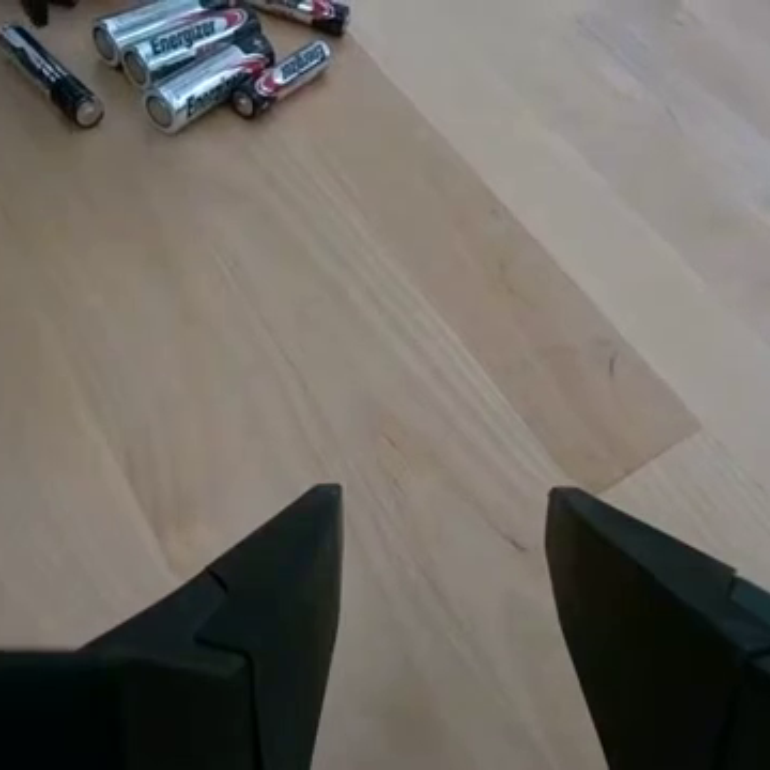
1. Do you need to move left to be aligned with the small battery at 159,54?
yep
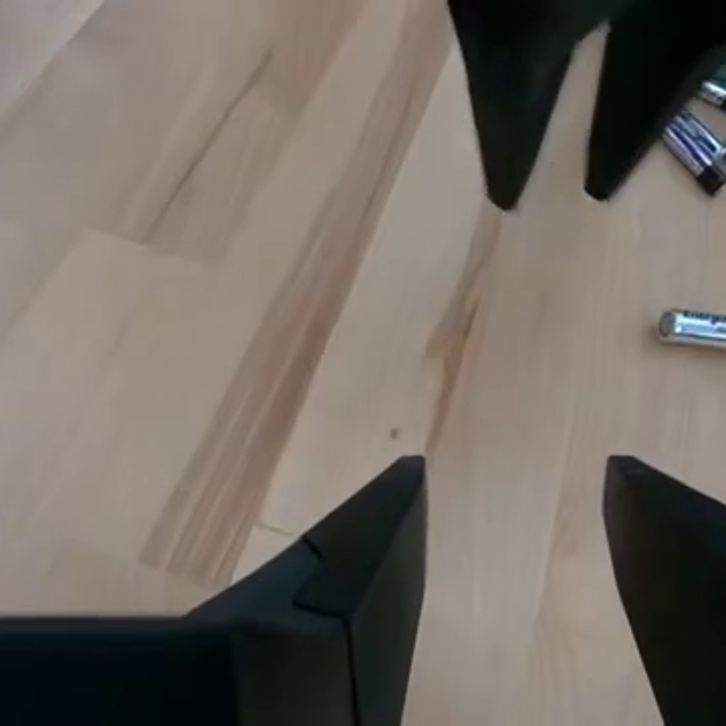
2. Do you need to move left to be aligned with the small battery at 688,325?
nope
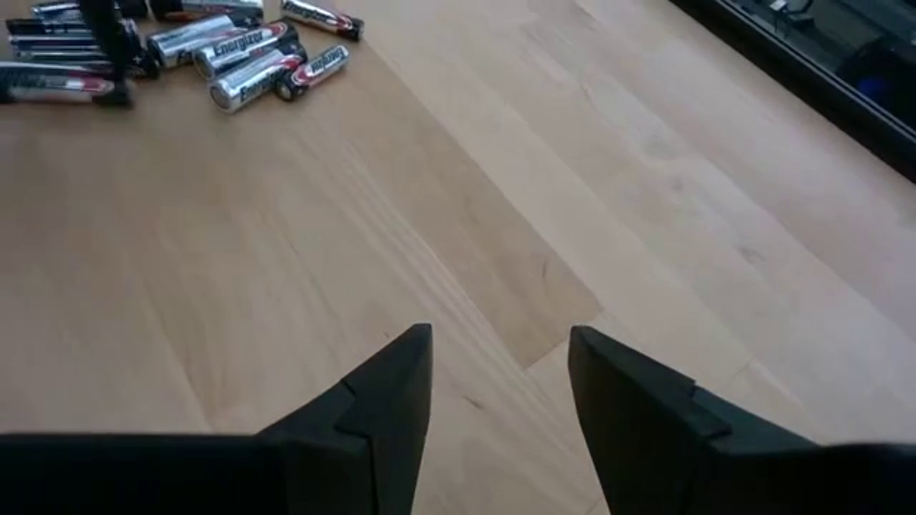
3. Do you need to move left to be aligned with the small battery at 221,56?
yep
